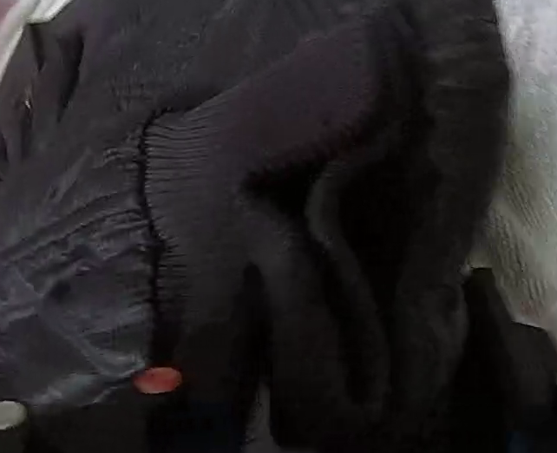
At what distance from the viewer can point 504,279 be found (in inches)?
5.30

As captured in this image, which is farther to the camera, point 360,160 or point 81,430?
point 360,160

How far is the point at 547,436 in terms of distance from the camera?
0.068 metres

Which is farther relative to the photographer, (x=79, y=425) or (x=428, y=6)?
(x=428, y=6)

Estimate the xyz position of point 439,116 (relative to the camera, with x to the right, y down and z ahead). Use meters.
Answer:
(0.036, -0.024, 0.113)

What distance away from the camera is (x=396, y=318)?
0.101 metres

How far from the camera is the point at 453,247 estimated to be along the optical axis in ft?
0.352

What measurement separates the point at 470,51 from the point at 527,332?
0.220 ft

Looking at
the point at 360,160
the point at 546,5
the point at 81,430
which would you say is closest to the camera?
the point at 81,430

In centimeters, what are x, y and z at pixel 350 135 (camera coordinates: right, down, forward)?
(1.5, -1.9, 11.2)

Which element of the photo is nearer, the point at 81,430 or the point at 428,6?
the point at 81,430

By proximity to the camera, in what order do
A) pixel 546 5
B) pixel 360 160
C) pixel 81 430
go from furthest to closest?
pixel 546 5, pixel 360 160, pixel 81 430

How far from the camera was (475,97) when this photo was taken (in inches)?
4.46

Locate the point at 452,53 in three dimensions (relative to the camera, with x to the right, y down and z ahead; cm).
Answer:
(4.1, -4.0, 11.6)

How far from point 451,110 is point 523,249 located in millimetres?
47

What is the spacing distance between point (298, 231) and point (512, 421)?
2.25 inches

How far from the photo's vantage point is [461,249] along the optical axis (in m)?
0.108

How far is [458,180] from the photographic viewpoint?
0.111 meters

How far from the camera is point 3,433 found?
0.072m

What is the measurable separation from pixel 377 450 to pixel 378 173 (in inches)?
2.29

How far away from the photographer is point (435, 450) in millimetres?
97
